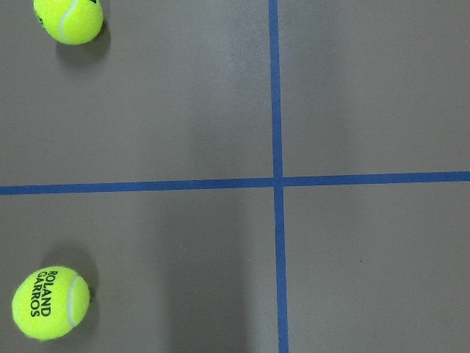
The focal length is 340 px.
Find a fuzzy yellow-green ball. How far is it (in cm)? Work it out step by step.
Position in the image: (51, 301)
Opposite edges: (26, 278), (74, 327)
Size in the image = √((74 − 26)² + (327 − 278)²) = 69 px
Physical size ≈ 6.6 cm
Distance from the camera = focal length × physical size ÷ size in the image = 340 × 6.6 ÷ 69 = 32.5 cm
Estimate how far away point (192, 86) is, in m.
0.39
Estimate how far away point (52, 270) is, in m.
0.34
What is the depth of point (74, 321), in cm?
32.8
